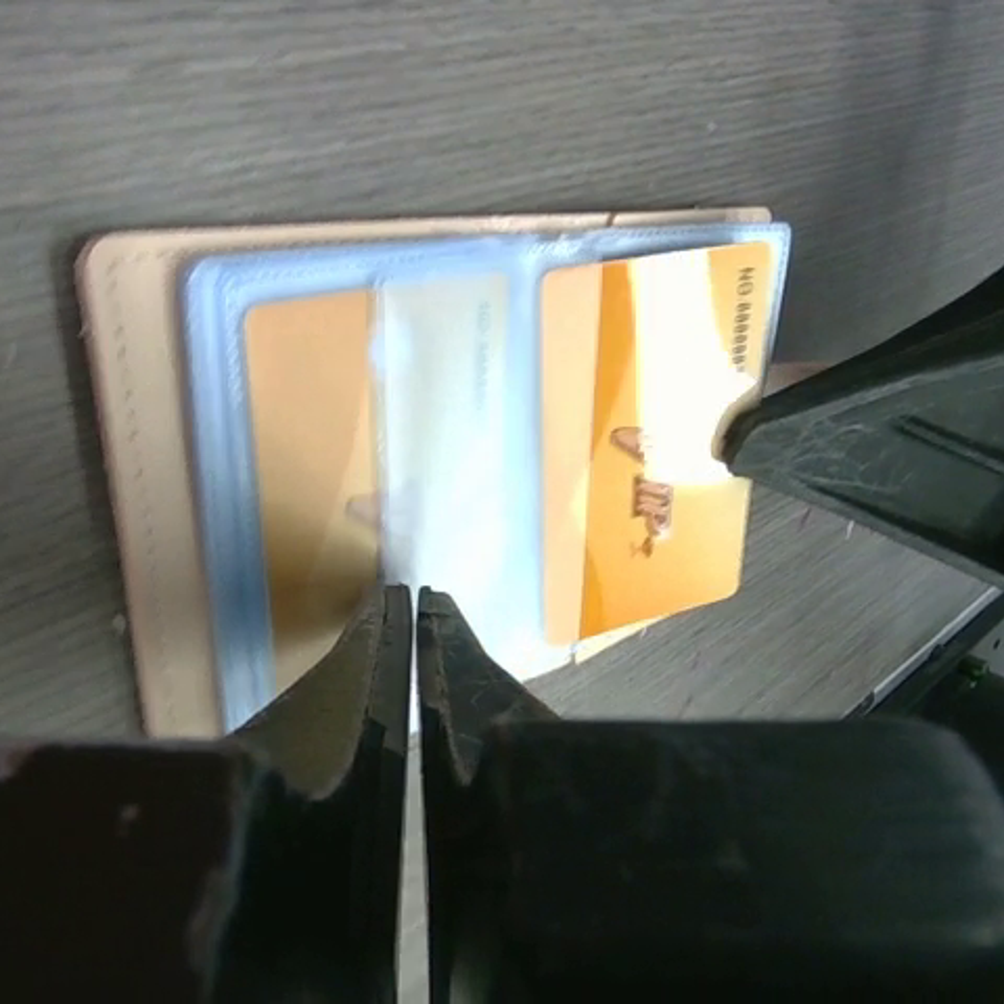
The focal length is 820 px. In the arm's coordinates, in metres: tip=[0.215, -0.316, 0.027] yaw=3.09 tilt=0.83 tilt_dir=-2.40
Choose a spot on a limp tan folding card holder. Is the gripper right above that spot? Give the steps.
Limp tan folding card holder: pixel (126, 270)
Where the gripper would land: (369, 584)
Error right in the picture ≈ -0.042 m
Error up in the picture ≈ 0.059 m
Picture right, in the arm's axes = (cos(yaw), sin(yaw)) = (cos(3.09), sin(3.09)) = (-0.999, 0.052)
Picture up, in the arm's axes = (-sin(yaw), cos(yaw)) = (-0.052, -0.999)
Move = error right × picture right + error up × picture up = -0.042 × (-0.999, 0.052) + 0.059 × (-0.052, -0.999) = (0.039, -0.061) m
Target = tip + move = (0.215, -0.316) + (0.039, -0.061) = (0.254, -0.377) m
Distance to move = √(0.039² + (-0.061)²) = 0.072 m
Lined up (within 0.02 m)? 0.072 ≥ 0.02, so no
